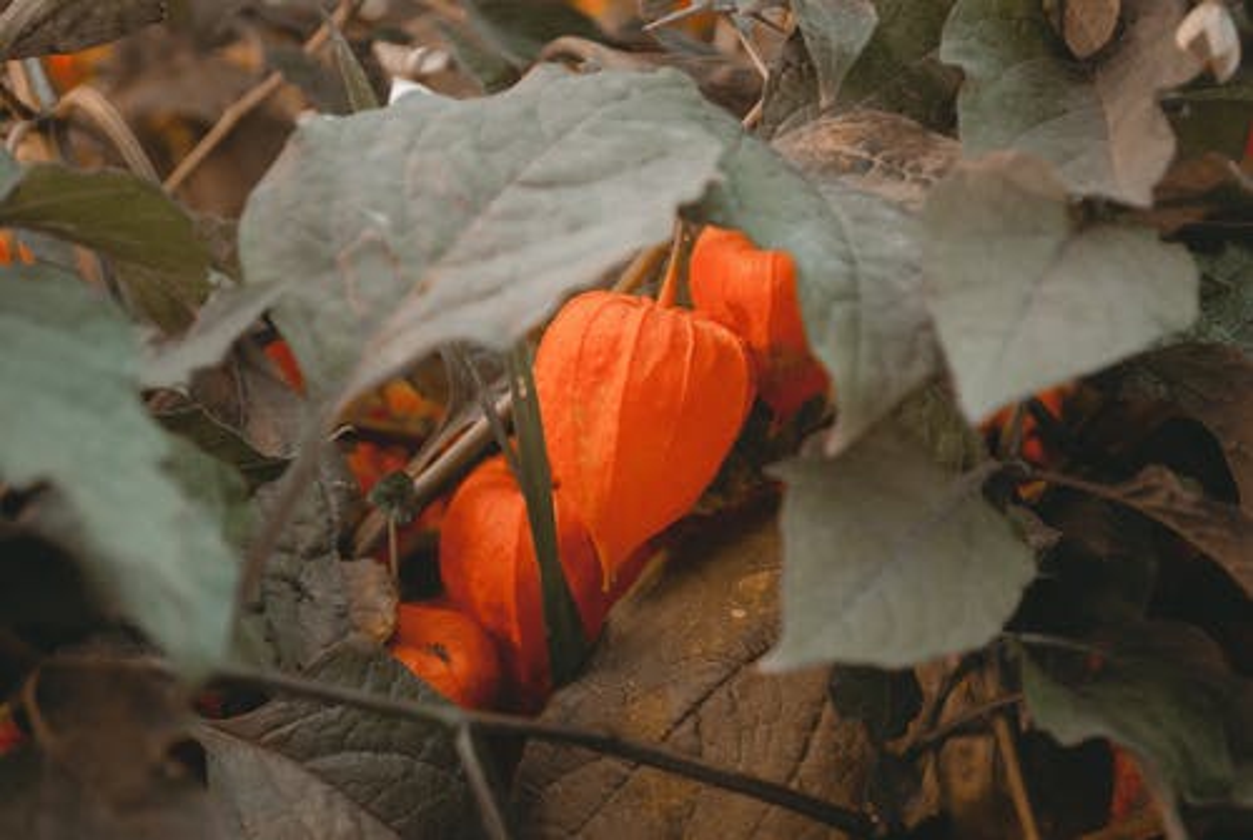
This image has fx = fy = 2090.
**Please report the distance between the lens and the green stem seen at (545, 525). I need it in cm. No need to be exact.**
Its depth is about 39 cm.

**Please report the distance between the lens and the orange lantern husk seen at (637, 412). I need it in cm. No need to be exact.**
Its depth is about 38 cm.

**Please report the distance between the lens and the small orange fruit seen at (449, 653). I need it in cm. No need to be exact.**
Its depth is about 42 cm.

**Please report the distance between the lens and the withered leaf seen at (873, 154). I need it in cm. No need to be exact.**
Its depth is about 38 cm.

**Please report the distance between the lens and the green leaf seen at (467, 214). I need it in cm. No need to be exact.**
Its depth is about 34 cm.

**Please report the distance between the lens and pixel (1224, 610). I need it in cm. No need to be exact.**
Its depth is about 42 cm.

